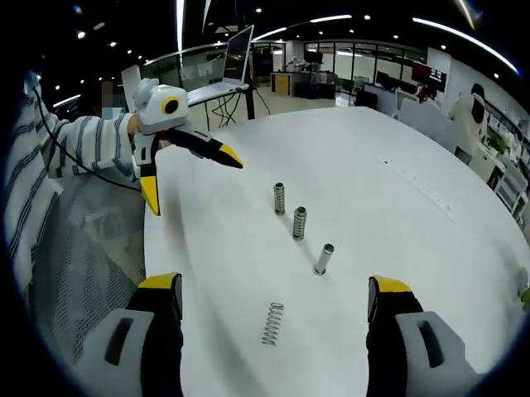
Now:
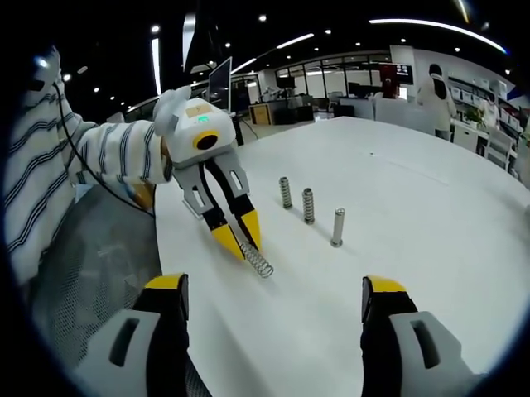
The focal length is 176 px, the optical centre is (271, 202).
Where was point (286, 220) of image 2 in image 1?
[275, 229]
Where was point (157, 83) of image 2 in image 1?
[179, 39]
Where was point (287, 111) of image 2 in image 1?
[309, 85]
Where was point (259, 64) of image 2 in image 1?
[289, 34]
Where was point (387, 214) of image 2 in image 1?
[382, 246]
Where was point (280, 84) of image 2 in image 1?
[307, 57]
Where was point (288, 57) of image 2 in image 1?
[320, 33]
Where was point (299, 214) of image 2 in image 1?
[289, 226]
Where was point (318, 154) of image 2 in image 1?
[329, 148]
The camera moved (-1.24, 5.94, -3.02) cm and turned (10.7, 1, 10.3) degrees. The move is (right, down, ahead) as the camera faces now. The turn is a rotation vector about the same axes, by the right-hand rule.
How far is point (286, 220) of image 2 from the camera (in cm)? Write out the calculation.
In image 1: (275, 229)
Lens distortion: small
Without the rotation = (275, 229) rotated by (-10.7, -1, -10.3) degrees = (280, 263)
Disparity in y = 263 - 220 = 43 px
Pixels from centre = 263 - 202 = 61 px
Depth = (focal length · move down - pixels from centre · move ahead) / disparity = (176 · 5.94 - 61 · (-3.02)) / 43 = (1045.44 - (-184.22)) / 43 = 1229.66 / 43 = 28.6 cm
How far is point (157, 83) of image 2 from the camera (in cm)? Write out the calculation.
In image 1: (179, 39)
Lens distortion: too large to triangulate
Estimated depth ≈ 375.2 cm
